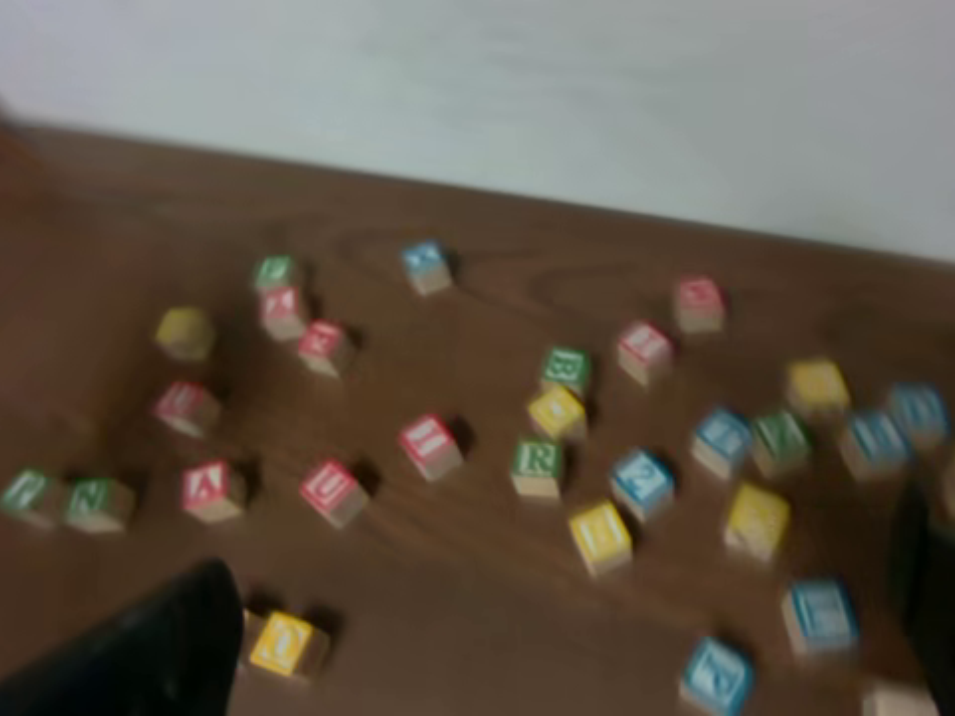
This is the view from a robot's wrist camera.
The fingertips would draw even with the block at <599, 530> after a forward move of 0.251 meters.
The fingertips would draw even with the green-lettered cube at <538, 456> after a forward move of 0.297 meters.
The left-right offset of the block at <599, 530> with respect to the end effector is 0.031 meters to the right.
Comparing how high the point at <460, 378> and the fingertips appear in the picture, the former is higher.
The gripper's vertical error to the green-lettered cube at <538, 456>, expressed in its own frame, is 0.172 meters down.
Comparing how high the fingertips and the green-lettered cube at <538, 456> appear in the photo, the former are lower.
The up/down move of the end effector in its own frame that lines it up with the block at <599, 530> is 0.196 meters down.
